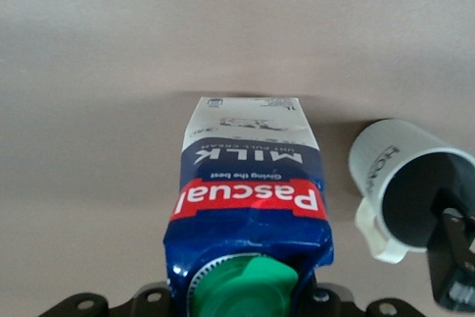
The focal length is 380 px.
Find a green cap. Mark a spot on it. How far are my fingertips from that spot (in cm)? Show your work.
Where the fingertips would meet: pixel (252, 281), depth ≈ 16.4 cm
Green cap: pixel (245, 311), depth ≈ 11.2 cm
Ahead = object depth - fingertip depth = 11.2 - 16.4 = -5.2 cm
Right of the fingertips ≈ 0.1 cm
Down from the fingertips ≈ -1.1 cm
Total distance = sqrt(ahead^2 + right^2 + down^2) = sqrt((-5.2)^2 + 0.1^2 + (-1.1)^2) = 5.3 cm
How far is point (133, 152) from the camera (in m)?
0.347
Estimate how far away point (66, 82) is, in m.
0.326
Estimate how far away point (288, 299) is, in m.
0.115
